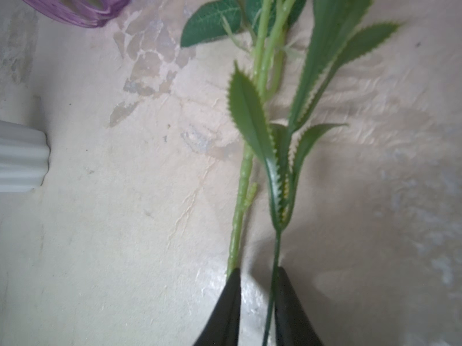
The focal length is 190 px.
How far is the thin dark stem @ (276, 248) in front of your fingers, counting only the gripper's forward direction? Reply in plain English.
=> About 0.2 in along the axis.
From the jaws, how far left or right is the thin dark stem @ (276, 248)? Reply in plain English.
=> 0.3 in to the right, approximately.
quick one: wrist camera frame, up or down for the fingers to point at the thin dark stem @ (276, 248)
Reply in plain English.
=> Shift up, then it points at the thin dark stem @ (276, 248).
